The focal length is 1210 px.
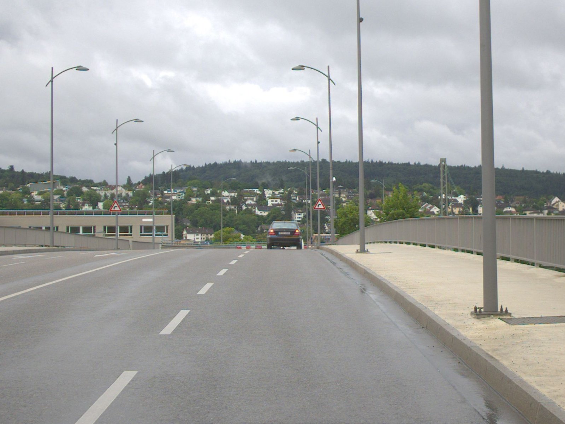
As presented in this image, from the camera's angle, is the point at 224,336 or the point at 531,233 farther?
the point at 531,233

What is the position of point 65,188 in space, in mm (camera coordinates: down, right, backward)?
(-1141, -10404, -58182)

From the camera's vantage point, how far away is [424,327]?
518 inches

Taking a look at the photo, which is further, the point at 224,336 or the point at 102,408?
the point at 224,336

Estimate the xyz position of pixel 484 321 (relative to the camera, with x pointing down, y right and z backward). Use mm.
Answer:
(1093, 2034, -12148)

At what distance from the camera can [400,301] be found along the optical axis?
17.5m

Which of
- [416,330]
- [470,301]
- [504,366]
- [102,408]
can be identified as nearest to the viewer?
[102,408]

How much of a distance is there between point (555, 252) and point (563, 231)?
0.72 metres

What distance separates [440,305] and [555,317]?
8.42 ft

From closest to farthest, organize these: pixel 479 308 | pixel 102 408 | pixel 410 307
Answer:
pixel 102 408
pixel 479 308
pixel 410 307

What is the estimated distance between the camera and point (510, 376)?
30.1ft

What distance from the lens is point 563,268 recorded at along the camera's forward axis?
20.9 meters

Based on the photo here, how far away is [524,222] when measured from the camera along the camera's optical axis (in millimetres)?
24810

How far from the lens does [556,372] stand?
8.14 meters

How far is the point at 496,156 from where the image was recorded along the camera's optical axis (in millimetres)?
13669

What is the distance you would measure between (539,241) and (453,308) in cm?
980

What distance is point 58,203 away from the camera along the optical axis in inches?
2299

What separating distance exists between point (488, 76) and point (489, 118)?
475 millimetres

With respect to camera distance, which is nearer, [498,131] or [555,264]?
[498,131]

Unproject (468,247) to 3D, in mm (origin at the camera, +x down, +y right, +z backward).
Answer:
(931, 4986, -32318)

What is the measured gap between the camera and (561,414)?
7.32 m

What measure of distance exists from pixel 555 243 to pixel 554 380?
1443 cm

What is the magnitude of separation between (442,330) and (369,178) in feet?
77.0
